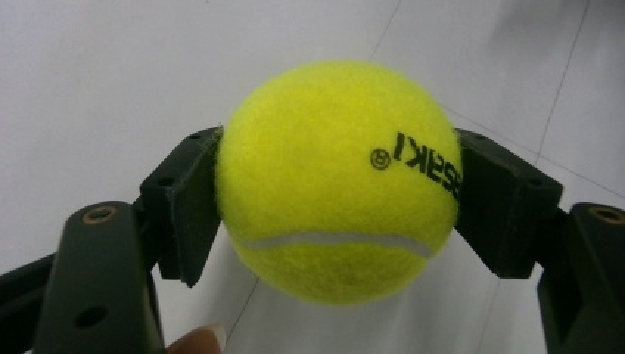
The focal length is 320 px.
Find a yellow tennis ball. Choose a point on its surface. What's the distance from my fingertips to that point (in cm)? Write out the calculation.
Where the fingertips would meet: pixel (326, 163), depth ≈ 10.8 cm
Yellow tennis ball: pixel (339, 168), depth ≈ 7.5 cm
Forward = object depth − fingertip depth = 7.5 − 10.8 = -3.3 cm
Right of the fingertips ≈ 0.2 cm
Down from the fingertips ≈ 0.3 cm
Straight-line distance = √(forward² + right² + down²) = √((-3.3)² + 0.2² + 0.3²) = 3.3 cm
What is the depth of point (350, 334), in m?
0.125
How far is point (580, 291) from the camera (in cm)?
6.6
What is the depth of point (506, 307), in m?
0.134
